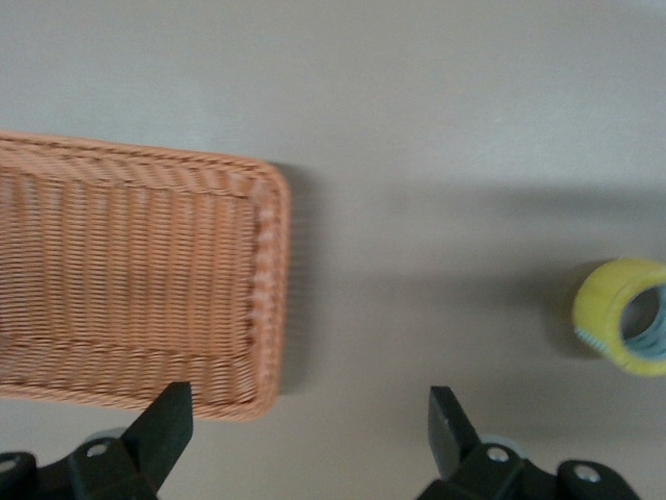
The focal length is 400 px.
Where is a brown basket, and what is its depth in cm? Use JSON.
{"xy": [144, 254], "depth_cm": 41.0}
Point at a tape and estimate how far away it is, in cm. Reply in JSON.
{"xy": [611, 299], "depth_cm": 37.6}
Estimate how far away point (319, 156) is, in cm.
39.5
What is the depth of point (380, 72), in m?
0.382
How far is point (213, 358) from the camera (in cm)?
43.0
